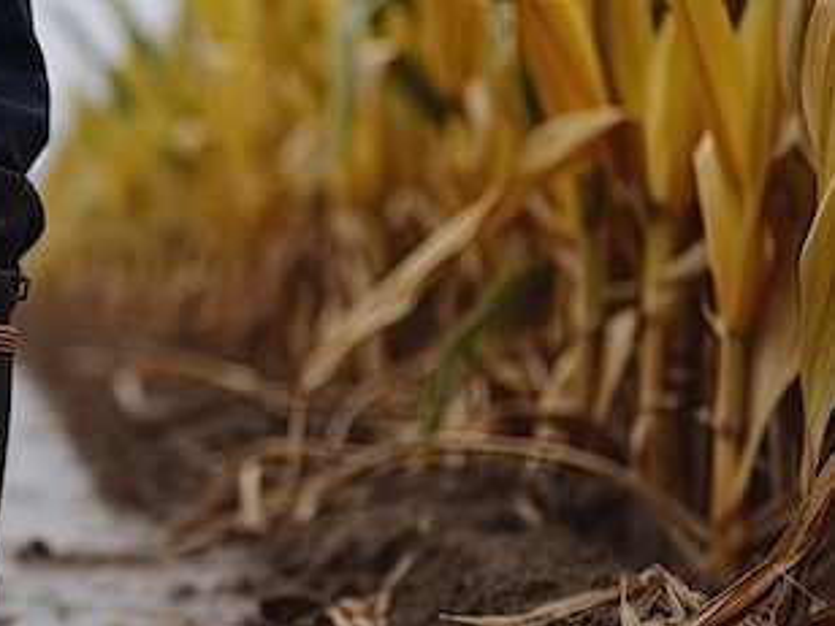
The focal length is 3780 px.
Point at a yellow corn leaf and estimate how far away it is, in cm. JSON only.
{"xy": [459, 237], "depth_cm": 343.8}
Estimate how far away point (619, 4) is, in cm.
329.1
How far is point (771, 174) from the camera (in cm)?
304.3
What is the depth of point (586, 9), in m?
3.35
